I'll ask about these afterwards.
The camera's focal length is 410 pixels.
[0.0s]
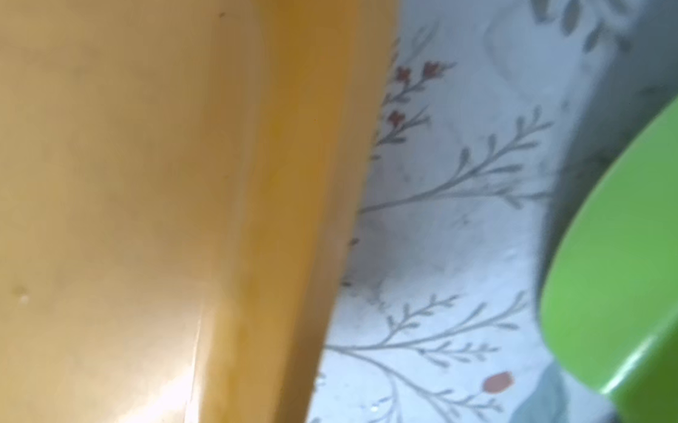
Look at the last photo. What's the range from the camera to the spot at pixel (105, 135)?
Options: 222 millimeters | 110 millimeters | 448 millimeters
110 millimeters

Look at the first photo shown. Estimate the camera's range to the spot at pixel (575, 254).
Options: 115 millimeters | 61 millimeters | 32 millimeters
115 millimeters

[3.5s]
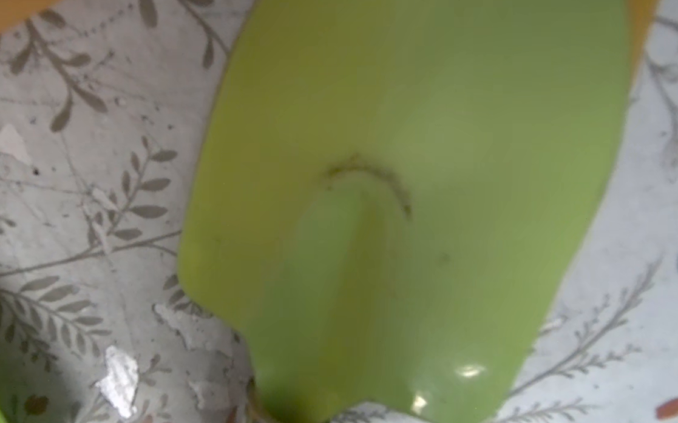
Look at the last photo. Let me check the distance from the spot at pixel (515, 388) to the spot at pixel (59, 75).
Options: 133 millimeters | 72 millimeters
133 millimeters

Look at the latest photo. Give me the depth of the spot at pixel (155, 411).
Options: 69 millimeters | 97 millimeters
97 millimeters

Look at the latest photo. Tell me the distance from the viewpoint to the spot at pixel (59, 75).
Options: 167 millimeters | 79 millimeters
79 millimeters

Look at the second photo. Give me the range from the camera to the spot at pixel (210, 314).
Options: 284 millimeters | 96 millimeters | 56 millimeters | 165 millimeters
96 millimeters

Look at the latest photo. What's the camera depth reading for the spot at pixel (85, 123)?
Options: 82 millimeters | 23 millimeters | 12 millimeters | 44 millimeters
82 millimeters

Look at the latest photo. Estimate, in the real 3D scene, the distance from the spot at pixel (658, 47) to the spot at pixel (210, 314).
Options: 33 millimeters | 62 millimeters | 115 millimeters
115 millimeters

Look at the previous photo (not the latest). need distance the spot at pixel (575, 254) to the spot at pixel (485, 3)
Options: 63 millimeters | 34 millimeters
63 millimeters

